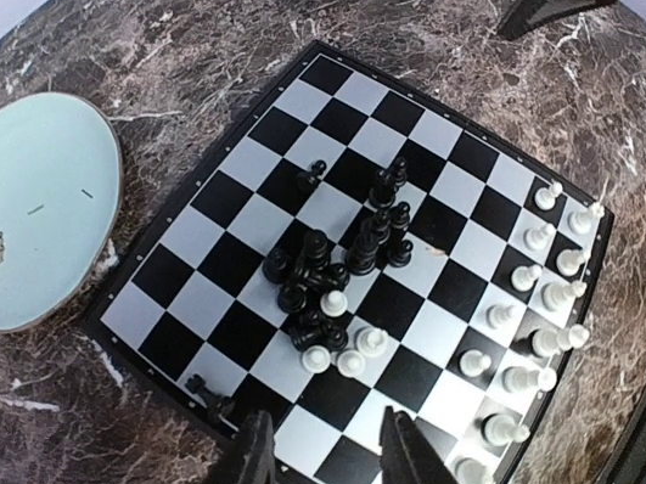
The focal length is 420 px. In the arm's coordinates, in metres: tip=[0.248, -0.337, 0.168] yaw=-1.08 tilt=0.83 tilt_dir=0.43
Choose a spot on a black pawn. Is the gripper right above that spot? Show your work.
Black pawn: pixel (277, 262)
Going straight down, the gripper lands at: (312, 404)
Gap right in the image ≈ -0.019 m
Gap up in the image ≈ 0.081 m
Image right, in the arm's axes = (cos(yaw), sin(yaw)) = (cos(-1.08), sin(-1.08)) = (0.471, -0.882)
Image up, in the arm's axes = (-sin(yaw), cos(yaw)) = (0.882, 0.471)
Move = gap right × image right + gap up × image up = -0.019 × (0.471, -0.882) + 0.081 × (0.882, 0.471) = (0.062, 0.055) m
Target = tip + move = (0.248, -0.337) + (0.062, 0.055) = (0.310, -0.282) m
Distance to move = √(0.062² + 0.055²) = 0.083 m
Lined up (within 0.02 m)? 0.083 ≥ 0.02, so no
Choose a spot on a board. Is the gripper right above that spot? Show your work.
Board: pixel (189, 308)
Going straight down, the gripper lands at: (312, 404)
Gap right in the image ≈ -0.073 m
Gap up in the image ≈ 0.056 m
Image right, in the arm's axes = (cos(yaw), sin(yaw)) = (cos(-1.08), sin(-1.08)) = (0.471, -0.882)
Image up, in the arm's axes = (-sin(yaw), cos(yaw)) = (0.882, 0.471)
Move = gap right × image right + gap up × image up = -0.073 × (0.471, -0.882) + 0.056 × (0.882, 0.471) = (0.015, 0.091) m
Target = tip + move = (0.248, -0.337) + (0.015, 0.091) = (0.263, -0.246) m
Distance to move = √(0.015² + 0.091²) = 0.092 m
Lined up (within 0.02 m)? 0.092 ≥ 0.02, so no
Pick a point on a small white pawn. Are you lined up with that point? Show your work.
Small white pawn: pixel (545, 196)
Going straight down, the gripper lands at: (312, 404)
Gap right in the image ≈ 0.166 m
Gap up in the image ≈ 0.126 m
Image right, in the arm's axes = (cos(yaw), sin(yaw)) = (cos(-1.08), sin(-1.08)) = (0.471, -0.882)
Image up, in the arm's axes = (-sin(yaw), cos(yaw)) = (0.882, 0.471)
Move = gap right × image right + gap up × image up = 0.166 × (0.471, -0.882) + 0.126 × (0.882, 0.471) = (0.189, -0.087) m
Target = tip + move = (0.248, -0.337) + (0.189, -0.087) = (0.437, -0.424) m
Distance to move = √(0.189² + (-0.087)²) = 0.208 m
Lined up (within 0.02 m)? 0.208 ≥ 0.02, so no
